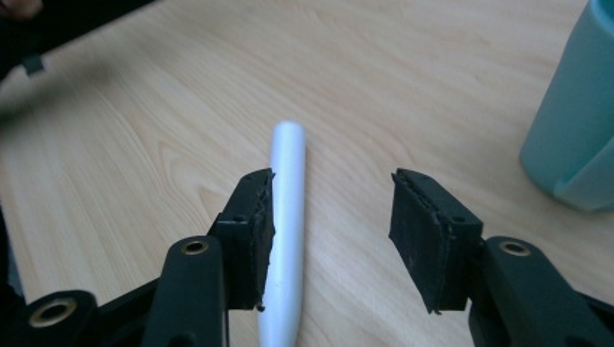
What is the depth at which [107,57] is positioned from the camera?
37.9cm

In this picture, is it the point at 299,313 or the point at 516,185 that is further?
the point at 516,185

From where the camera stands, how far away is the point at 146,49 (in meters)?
0.38

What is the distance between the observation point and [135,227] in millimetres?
224

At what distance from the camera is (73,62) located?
383mm

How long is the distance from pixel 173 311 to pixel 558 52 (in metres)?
0.35

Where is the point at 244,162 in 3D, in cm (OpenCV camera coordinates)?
(-4.9, -0.8, 24.6)

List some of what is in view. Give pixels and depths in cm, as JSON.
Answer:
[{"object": "toothbrush handle", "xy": [284, 217], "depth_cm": 19.2}, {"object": "mug", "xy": [578, 130], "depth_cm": 15.5}]

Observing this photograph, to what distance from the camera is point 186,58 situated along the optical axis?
0.35 metres

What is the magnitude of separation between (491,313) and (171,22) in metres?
0.47

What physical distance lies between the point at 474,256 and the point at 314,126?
0.20 meters

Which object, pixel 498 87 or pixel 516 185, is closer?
pixel 516 185

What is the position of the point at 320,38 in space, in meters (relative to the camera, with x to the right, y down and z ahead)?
(0.015, -0.144, 0.336)

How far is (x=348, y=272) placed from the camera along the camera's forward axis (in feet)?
0.60

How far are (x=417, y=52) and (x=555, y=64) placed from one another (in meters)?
0.11

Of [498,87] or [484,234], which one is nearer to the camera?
[484,234]

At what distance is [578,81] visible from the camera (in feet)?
0.48

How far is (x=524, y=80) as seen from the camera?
25.7 centimetres
